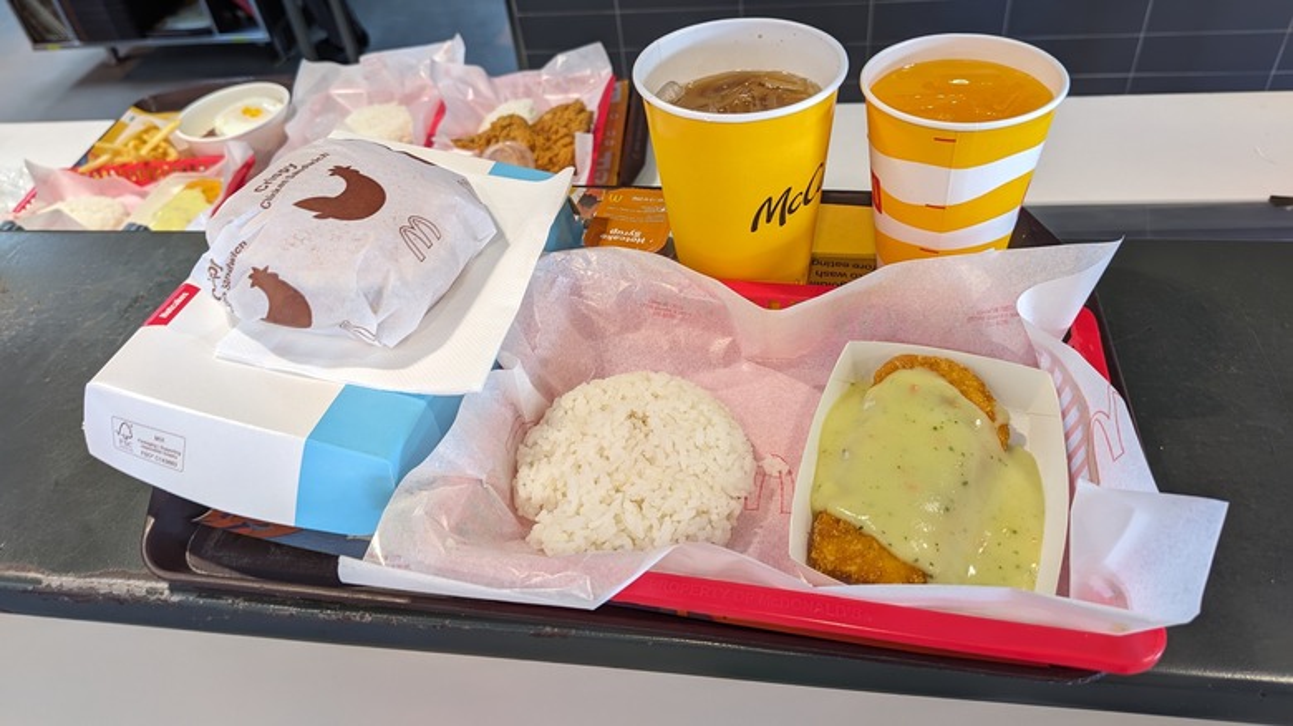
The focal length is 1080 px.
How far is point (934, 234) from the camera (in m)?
0.453
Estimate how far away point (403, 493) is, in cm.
39.8
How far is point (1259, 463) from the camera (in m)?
0.418
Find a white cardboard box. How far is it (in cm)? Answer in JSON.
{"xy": [254, 426], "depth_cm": 40.3}
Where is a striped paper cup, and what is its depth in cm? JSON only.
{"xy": [954, 156], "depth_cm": 41.9}
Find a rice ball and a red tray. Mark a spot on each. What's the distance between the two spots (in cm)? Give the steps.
Rice ball: at (632, 468), depth ≈ 44.4 cm
Red tray: at (895, 627), depth ≈ 36.4 cm
Offset in the image plane ≈ 10.1 cm
Depth offset = 44.4 − 36.4 = 8.0 cm
Total distance = √(offset in the image plane² + depth offset²) = √(10.1² + 8.0²) = 12.9 cm
